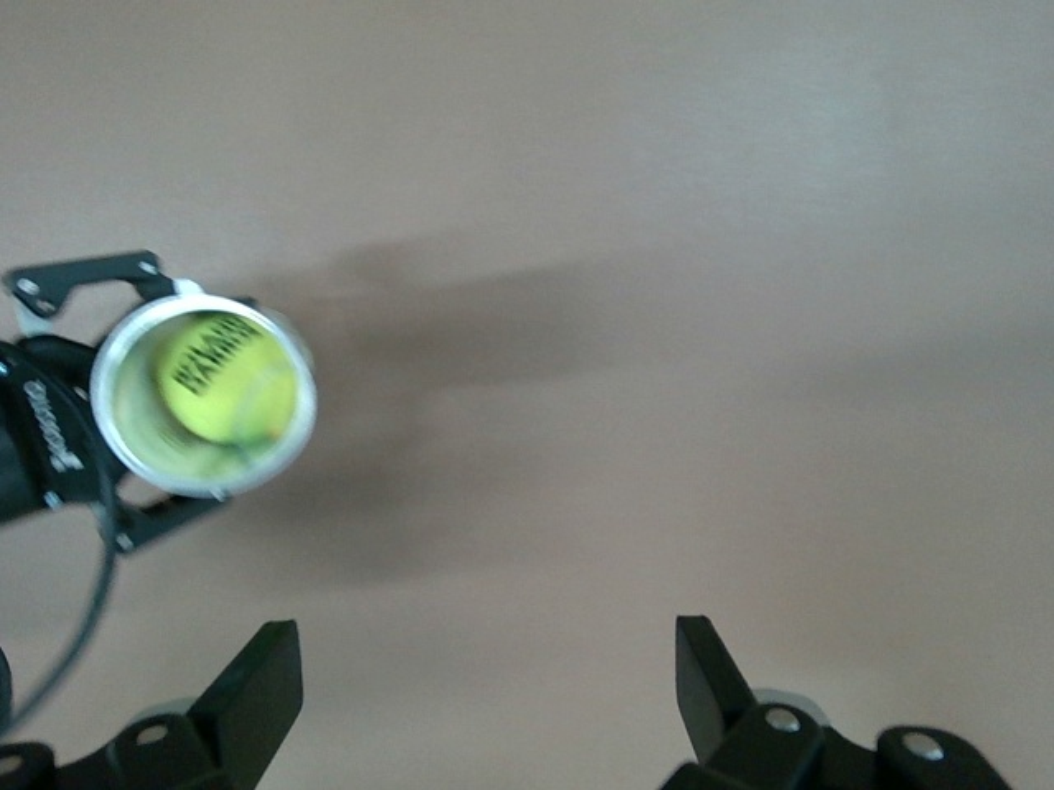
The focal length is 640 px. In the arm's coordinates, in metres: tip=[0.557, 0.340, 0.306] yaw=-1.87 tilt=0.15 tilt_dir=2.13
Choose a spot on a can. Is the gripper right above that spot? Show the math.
Can: pixel (116, 432)
Going straight down, the gripper lands at: (552, 384)
Offset right in the picture ≈ -0.158 m
Offset up in the picture ≈ 0.028 m, after correcting for the viewing angle (in raw pixels, the point is below the landing spot)
Picture right, in the arm's axes = (cos(yaw), sin(yaw)) = (cos(-1.87), sin(-1.87)) = (-0.295, -0.956)
Picture up, in the arm's axes = (-sin(yaw), cos(yaw)) = (0.956, -0.295)
Move = offset right × picture right + offset up × picture up = -0.158 × (-0.295, -0.956) + 0.028 × (0.956, -0.295) = (0.073, 0.143) m
Goal = tip + move = (0.557, 0.340) + (0.073, 0.143) = (0.630, 0.483) m
Length of the move = √(0.073² + 0.143²) = 0.161 m
Lined up (within 0.02 m)? 0.161 ≥ 0.02, so no
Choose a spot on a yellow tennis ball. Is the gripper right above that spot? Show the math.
Yellow tennis ball: pixel (214, 382)
Going straight down, the gripper lands at: (552, 384)
Offset right in the picture ≈ -0.128 m
Offset up in the picture ≈ 0.043 m
Picture right, in the arm's axes = (cos(yaw), sin(yaw)) = (cos(-1.87), sin(-1.87)) = (-0.295, -0.956)
Picture up, in the arm's axes = (-sin(yaw), cos(yaw)) = (0.956, -0.295)
Move = offset right × picture right + offset up × picture up = -0.128 × (-0.295, -0.956) + 0.043 × (0.956, -0.295) = (0.079, 0.110) m
Goal = tip + move = (0.557, 0.340) + (0.079, 0.110) = (0.636, 0.450) m
Length of the move = √(0.079² + 0.110²) = 0.135 m
Lined up (within 0.02 m)? 0.135 ≥ 0.02, so no
